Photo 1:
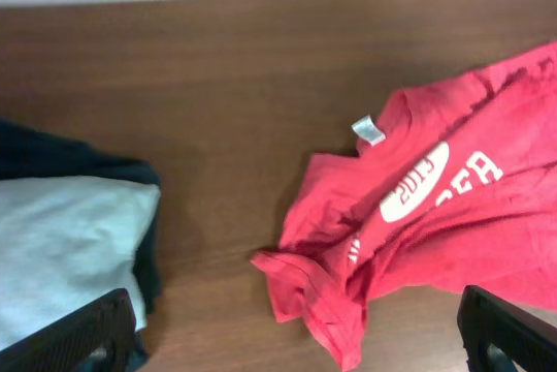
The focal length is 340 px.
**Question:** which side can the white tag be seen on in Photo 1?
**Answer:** Right.

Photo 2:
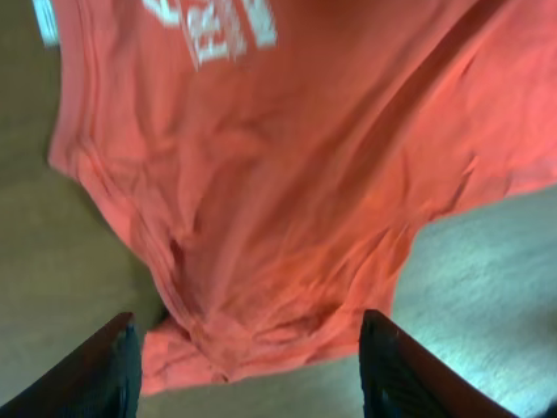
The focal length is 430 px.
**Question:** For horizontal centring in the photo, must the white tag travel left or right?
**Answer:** Right.

